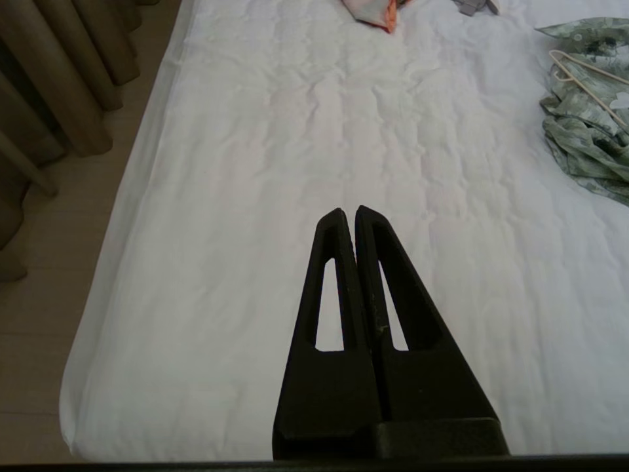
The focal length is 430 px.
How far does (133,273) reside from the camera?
57.7cm

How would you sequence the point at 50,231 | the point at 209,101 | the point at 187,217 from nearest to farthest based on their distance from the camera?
the point at 187,217 < the point at 209,101 < the point at 50,231

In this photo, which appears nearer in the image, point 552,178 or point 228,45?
point 552,178

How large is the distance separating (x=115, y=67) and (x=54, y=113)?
400mm

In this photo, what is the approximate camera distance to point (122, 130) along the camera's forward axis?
1.641 meters

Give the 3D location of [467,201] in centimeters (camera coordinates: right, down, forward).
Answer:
(22.7, -5.1, 63.4)

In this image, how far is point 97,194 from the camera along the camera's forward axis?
1.455m

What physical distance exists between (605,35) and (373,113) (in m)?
0.411

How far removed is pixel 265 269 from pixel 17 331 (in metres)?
1.024

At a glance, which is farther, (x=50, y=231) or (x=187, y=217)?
(x=50, y=231)

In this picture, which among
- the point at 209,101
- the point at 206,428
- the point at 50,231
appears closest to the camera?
the point at 206,428

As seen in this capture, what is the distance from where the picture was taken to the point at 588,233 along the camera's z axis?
599 millimetres

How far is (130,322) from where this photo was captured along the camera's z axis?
54.0cm

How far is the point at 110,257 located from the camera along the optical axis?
1.936 ft

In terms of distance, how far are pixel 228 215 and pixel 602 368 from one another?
0.528 metres

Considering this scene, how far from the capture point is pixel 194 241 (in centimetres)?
60.5

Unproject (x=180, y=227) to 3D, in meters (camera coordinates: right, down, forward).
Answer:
(-0.197, -0.013, 0.619)

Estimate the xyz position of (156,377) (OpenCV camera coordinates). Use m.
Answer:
(-0.191, 0.171, 0.504)

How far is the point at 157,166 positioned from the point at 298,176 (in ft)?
0.744

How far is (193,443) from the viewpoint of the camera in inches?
18.08

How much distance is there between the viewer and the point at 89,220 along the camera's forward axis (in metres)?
1.384

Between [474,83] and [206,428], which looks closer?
[206,428]

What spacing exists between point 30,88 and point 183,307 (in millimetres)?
1027
